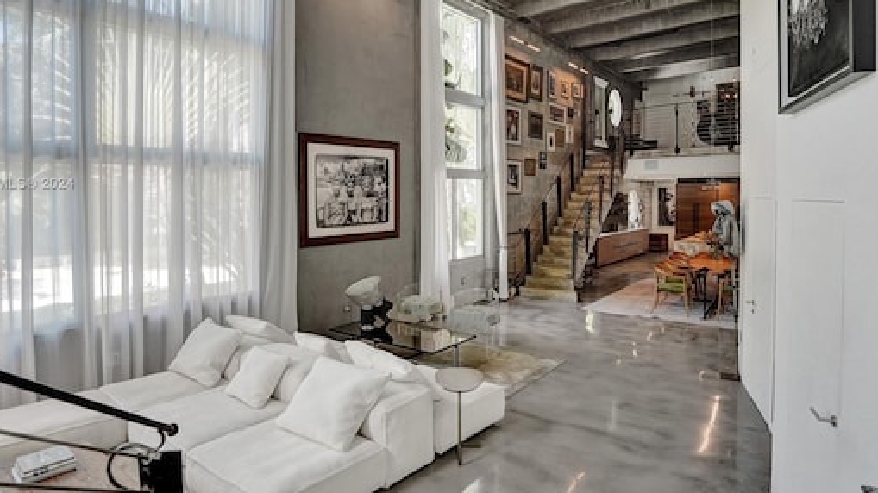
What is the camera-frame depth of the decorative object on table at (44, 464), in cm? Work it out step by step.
Edges: (11, 475), (75, 455)
Real span across the line of sight ≈ 36.1 cm
Span in pixels = sqrt((75 - 11)^2 + (475 - 455)^2) = 67 px
Focal length ≈ 520 px
Distance from the camera = focal length * real span / span in pixels = 520 * 36.1 / 67 = 280.2 cm
